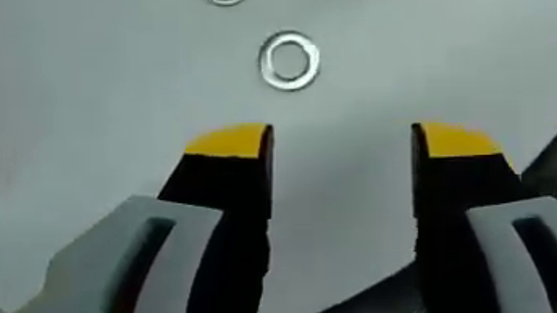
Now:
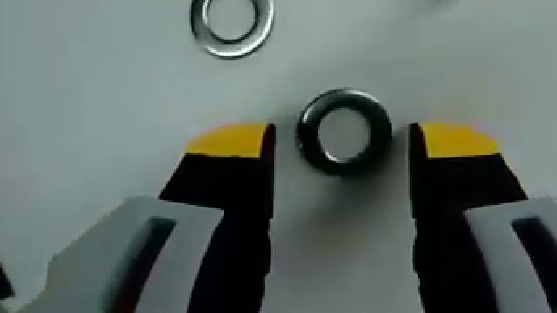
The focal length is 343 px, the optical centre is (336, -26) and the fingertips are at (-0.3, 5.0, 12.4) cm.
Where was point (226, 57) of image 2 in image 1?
[221, 4]
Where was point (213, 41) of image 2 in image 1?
out of view
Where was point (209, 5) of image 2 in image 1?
out of view
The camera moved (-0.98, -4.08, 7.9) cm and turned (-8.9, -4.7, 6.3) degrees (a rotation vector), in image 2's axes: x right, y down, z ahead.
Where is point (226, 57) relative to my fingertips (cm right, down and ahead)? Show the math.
In image 1: (221, 4)
Lens distortion: small
With the camera's turn undone = (221, 4) rotated by (8.9, 4.7, -6.3) degrees = (253, -39)
Shift in y = -39 - 57 = -96 px
Pixels from centre = -39 - (-26) = -13 px
Depth = (focal length * move down - pixels from centre * move ahead) / shift = (343 * (-4.08) - (-13) * 7.9) / (-96) = (-1399.44 - (-102.7)) / (-96) = -1296.74 / (-96) = 13.5 cm
Right of the camera: about -4.6 cm
Down from the camera: about 3.5 cm
Offset = (right, down, depth) - fingertips = (-4.6, 3.5, 13.5) - (-0.3, 5.0, 12.4) = (-4.3, -1.5, 1.1) cm
Between the fingers? maybe
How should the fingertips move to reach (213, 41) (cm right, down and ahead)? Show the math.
In image 1: out of view, so can't triangulate
Depth: about 13.4 cm
Right of the camera: about -5.1 cm
Down from the camera: about 2.8 cm
Offset = (right, down, depth) - fingertips = (-5.1, 2.8, 13.4) - (-0.3, 5.0, 12.4) = (-4.8, -2.2, 1.0) cm
Between the fingers? no
